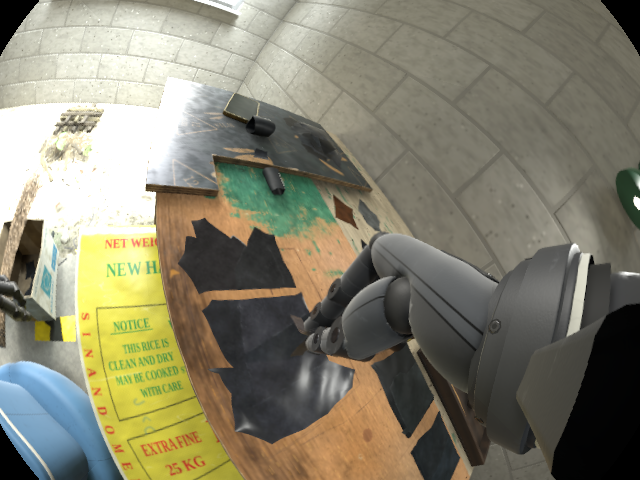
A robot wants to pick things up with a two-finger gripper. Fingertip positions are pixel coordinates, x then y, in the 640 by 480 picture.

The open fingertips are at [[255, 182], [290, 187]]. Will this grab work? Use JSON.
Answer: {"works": true}

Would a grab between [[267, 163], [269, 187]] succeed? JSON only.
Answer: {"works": false, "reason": "finger_hits_object"}

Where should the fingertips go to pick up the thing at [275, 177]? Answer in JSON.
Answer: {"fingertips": [[254, 182], [287, 182]]}

